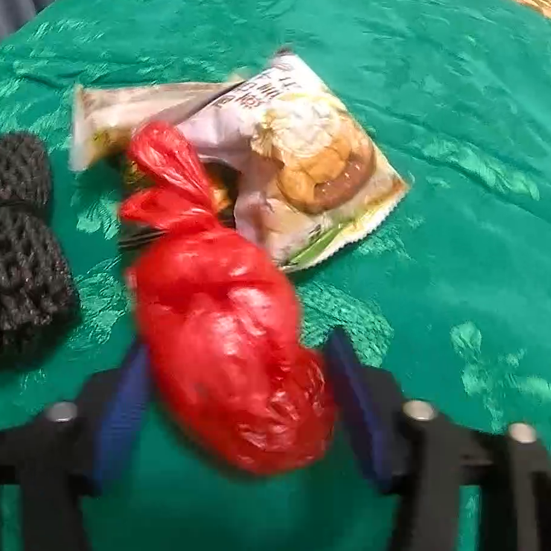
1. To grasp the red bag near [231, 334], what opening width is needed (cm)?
4.6 centimeters
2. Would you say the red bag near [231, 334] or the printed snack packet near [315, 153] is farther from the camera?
the printed snack packet
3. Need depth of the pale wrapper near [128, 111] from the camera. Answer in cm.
14.5 centimeters
